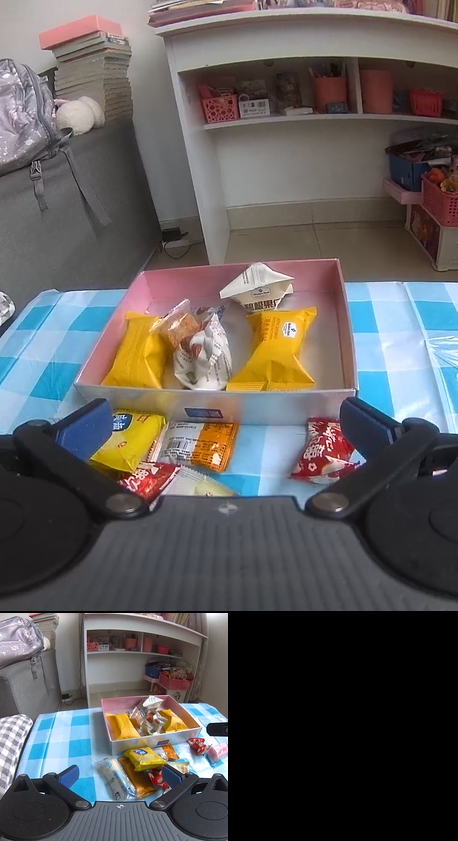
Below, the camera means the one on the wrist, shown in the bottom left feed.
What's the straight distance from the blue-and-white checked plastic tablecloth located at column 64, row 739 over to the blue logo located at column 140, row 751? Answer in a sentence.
Measured point to point, the blue-and-white checked plastic tablecloth located at column 64, row 739 and the blue logo located at column 140, row 751 are 7.7 inches apart.
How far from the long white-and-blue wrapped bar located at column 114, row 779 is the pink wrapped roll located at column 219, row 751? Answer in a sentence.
The direct distance between the pink wrapped roll located at column 219, row 751 and the long white-and-blue wrapped bar located at column 114, row 779 works out to 10.6 inches.
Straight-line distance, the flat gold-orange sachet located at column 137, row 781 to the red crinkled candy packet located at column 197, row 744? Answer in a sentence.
The flat gold-orange sachet located at column 137, row 781 and the red crinkled candy packet located at column 197, row 744 are 7.1 inches apart.
